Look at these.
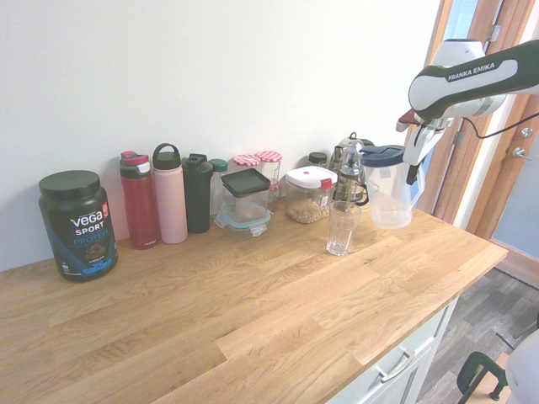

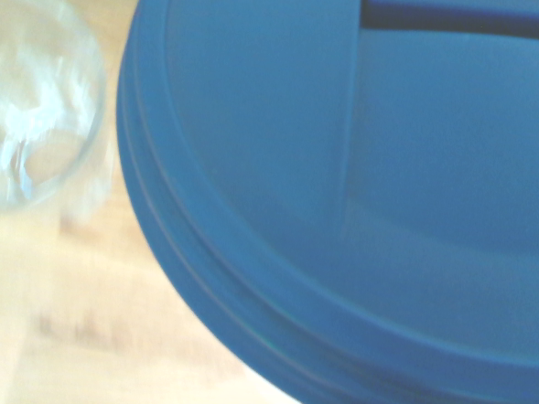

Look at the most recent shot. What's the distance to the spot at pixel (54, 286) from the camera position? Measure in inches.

13.8 in

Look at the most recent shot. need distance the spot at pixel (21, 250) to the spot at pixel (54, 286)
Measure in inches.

1.2 in

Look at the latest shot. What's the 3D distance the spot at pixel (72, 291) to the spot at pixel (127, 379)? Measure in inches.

2.6 in

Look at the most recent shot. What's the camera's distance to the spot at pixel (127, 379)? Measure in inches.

13.9 in

